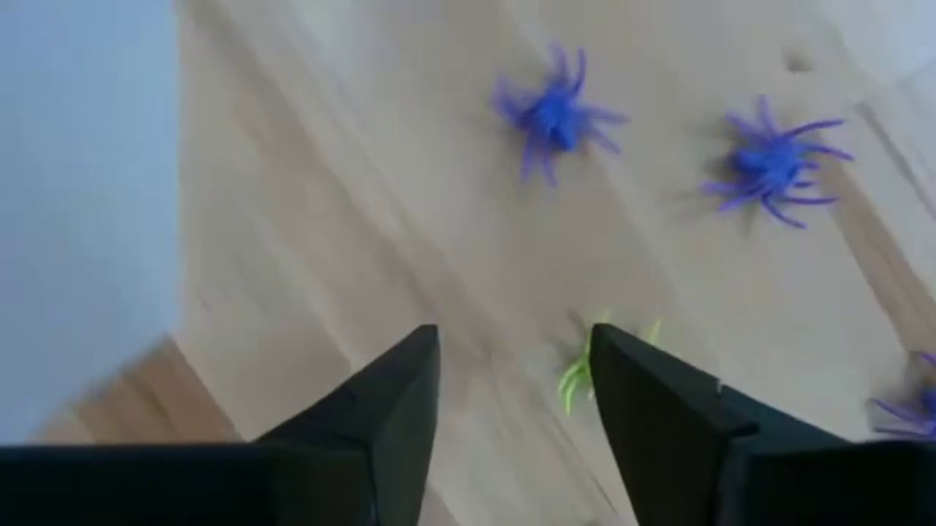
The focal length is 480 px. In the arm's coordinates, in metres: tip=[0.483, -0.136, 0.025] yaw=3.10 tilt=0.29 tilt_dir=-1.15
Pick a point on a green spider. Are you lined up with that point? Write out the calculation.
Green spider: at (576, 377)
Spot straight below the gripper: (526, 317)
Offset right in the image ≈ 0.015 m
Offset up in the image ≈ -0.017 m
Image right, in the arm's axes = (cos(yaw), sin(yaw)) = (cos(3.10), sin(3.10)) = (-0.999, 0.042)
Image up, in the arm's axes = (-sin(yaw), cos(yaw)) = (-0.042, -0.999)
Move = offset right · image right + offset up · image up = 0.015 · (-0.999, 0.042) + (-0.017) · (-0.042, -0.999) = (-0.014, 0.018) m
Target = tip + move = (0.483, -0.136) + (-0.014, 0.018) = (0.469, -0.118) m
Length of the move = √((-0.014)² + 0.018²) = 0.023 m
Lined up (within 0.02 m)? 0.023 ≥ 0.02, so no
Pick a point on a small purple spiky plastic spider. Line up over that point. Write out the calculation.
Small purple spiky plastic spider: at (911, 417)
Spot straight below the gripper: (526, 317)
Offset right in the image ≈ 0.107 m
Offset up in the image ≈ -0.026 m
Image right, in the arm's axes = (cos(yaw), sin(yaw)) = (cos(3.10), sin(3.10)) = (-0.999, 0.042)
Image up, in the arm's axes = (-sin(yaw), cos(yaw)) = (-0.042, -0.999)
Move = offset right · image right + offset up · image up = 0.107 · (-0.999, 0.042) + (-0.026) · (-0.042, -0.999) = (-0.106, 0.030) m
Target = tip + move = (0.483, -0.136) + (-0.106, 0.030) = (0.377, -0.106) m
Length of the move = √((-0.106)² + 0.030²) = 0.110 m
Lined up before moving (within 0.02 m)? 0.110 ≥ 0.02, so no
